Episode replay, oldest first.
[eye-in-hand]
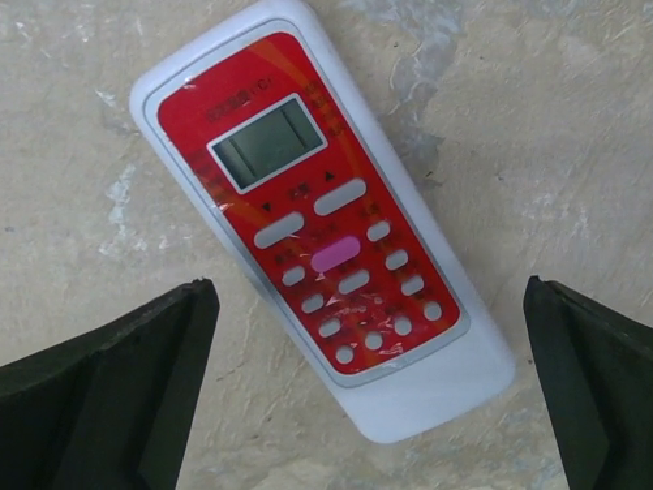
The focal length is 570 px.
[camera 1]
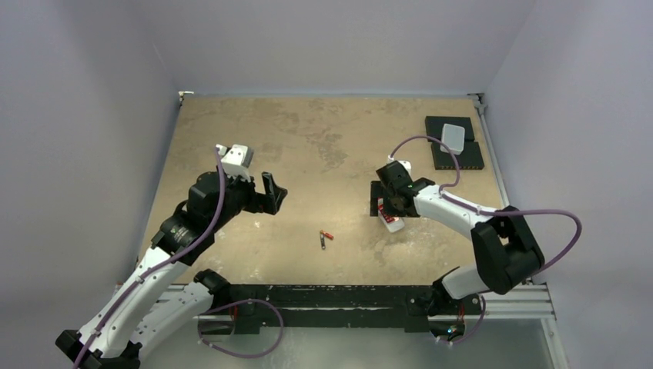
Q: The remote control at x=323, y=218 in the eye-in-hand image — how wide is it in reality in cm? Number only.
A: 5.3
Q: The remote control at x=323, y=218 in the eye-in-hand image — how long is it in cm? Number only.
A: 13.2
